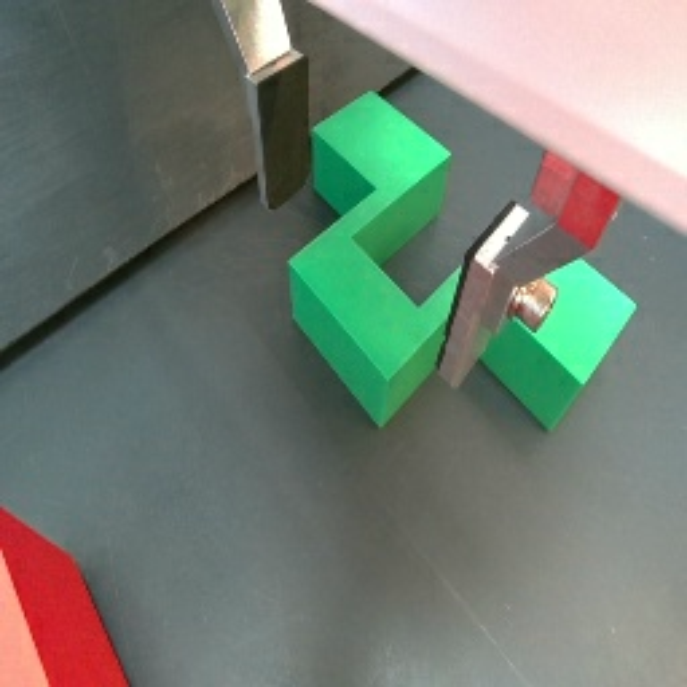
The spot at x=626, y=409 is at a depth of 187mm.
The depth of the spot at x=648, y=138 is 57mm.
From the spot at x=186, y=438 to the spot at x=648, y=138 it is 167mm.
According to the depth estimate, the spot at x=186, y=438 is 177mm from the camera.
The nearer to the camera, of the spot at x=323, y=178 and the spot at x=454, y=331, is the spot at x=454, y=331.
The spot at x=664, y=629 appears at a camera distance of 148mm.
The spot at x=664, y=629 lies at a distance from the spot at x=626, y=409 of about 68mm.
